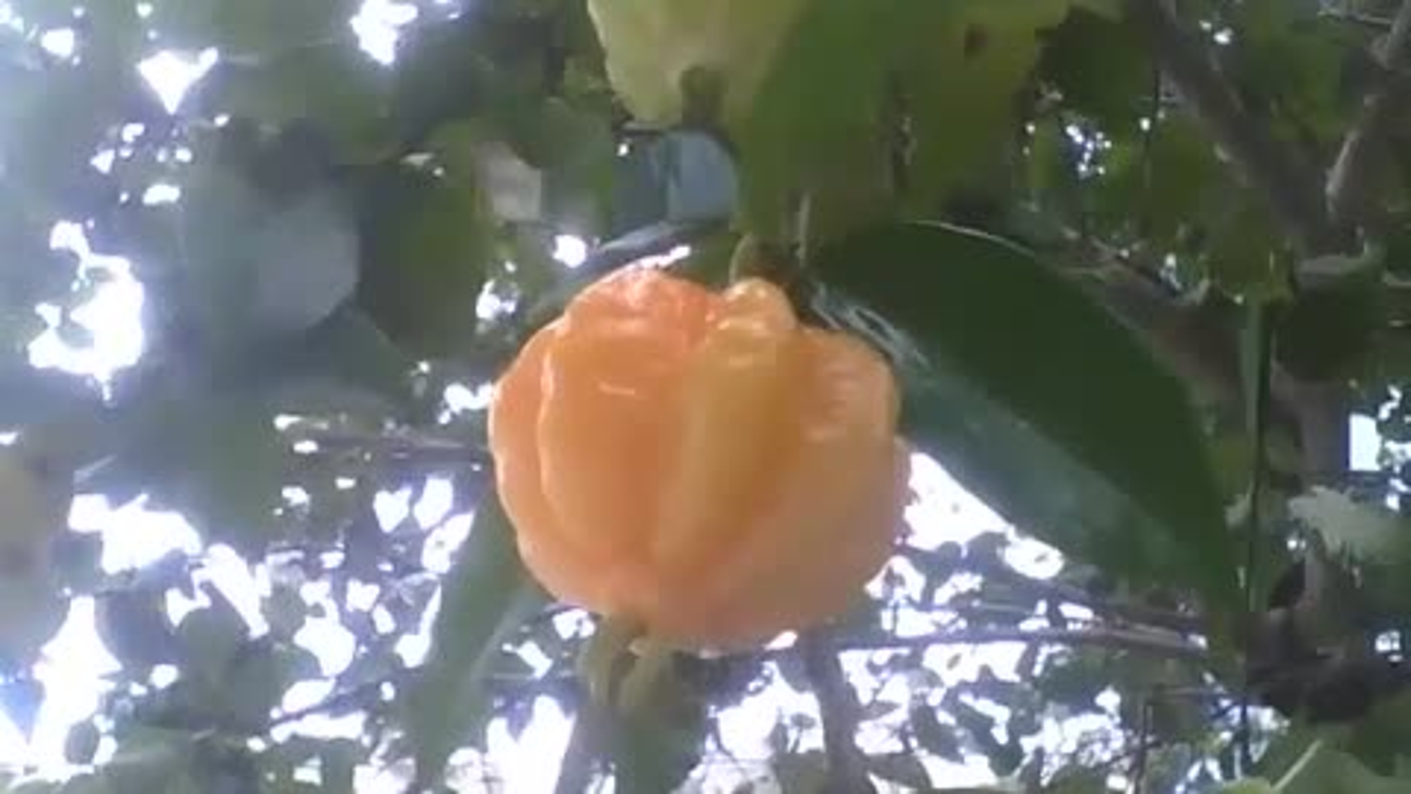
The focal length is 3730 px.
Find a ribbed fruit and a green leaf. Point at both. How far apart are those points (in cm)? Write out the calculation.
Ribbed fruit: at (698, 460), depth: about 48.4 cm
Green leaf: at (1036, 401), depth: about 52.6 cm
Gap in the image plane: about 4.8 cm
Depth gap = 52.6 - 48.4 = 4.2 cm
Total distance = sqrt(gap in the image plane^2 + depth gap^2) = sqrt(4.8^2 + 4.2^2) = 6.4 cm
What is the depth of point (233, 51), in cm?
61.4
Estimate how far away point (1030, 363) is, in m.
0.527
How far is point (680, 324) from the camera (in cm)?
49.6
